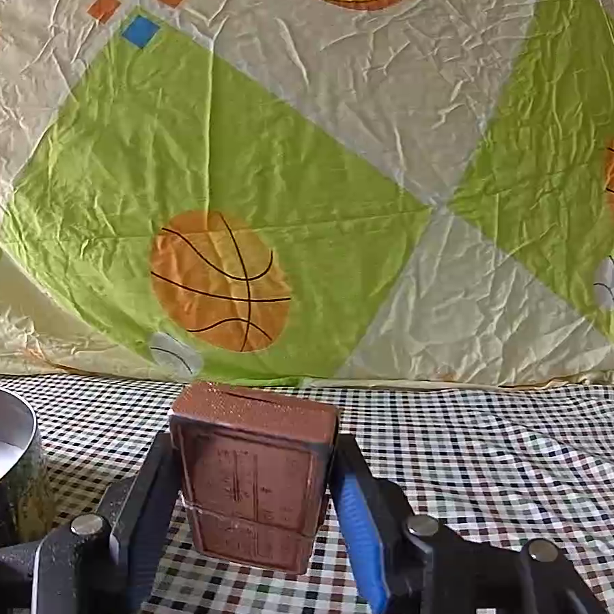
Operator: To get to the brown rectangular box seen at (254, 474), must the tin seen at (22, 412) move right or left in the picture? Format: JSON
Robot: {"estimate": "right"}
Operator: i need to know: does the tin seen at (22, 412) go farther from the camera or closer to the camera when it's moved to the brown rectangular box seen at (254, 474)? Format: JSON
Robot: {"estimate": "closer"}
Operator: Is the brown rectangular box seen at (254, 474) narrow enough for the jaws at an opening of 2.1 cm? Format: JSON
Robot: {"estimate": false}
